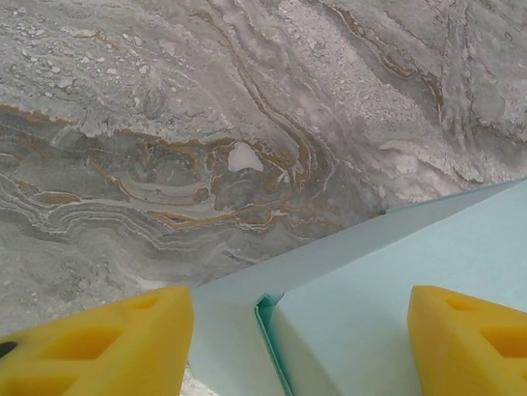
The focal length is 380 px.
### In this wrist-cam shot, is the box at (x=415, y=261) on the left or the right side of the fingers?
Right

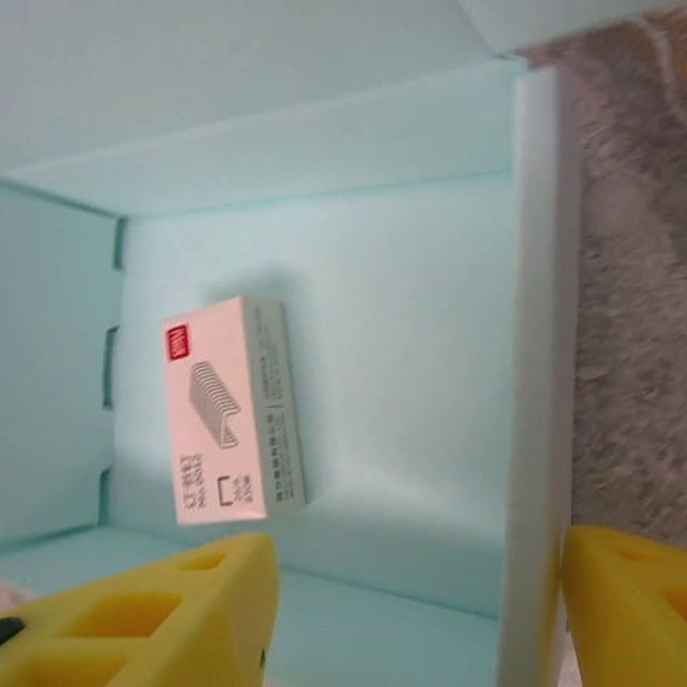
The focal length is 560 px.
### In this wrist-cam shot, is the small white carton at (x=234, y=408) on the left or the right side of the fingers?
Left

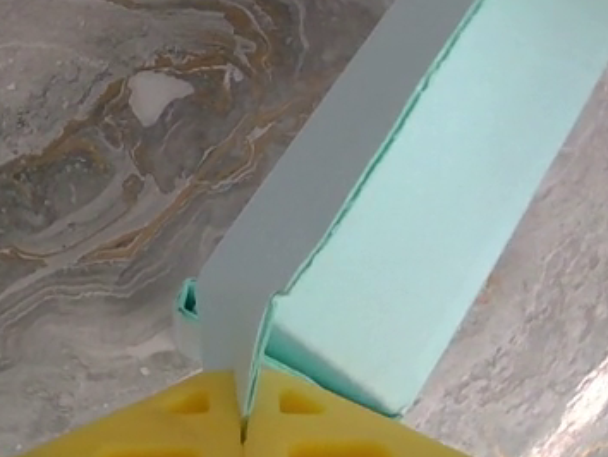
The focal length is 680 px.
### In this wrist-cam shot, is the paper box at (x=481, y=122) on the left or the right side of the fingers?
Right

